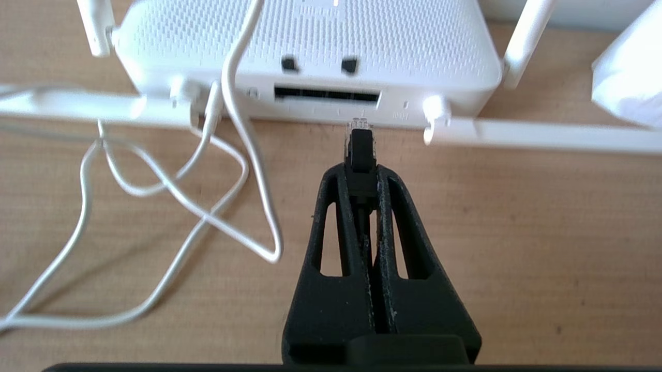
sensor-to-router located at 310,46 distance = 17 cm
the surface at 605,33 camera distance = 27 cm
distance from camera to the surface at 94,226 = 15 cm
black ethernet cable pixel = not in frame
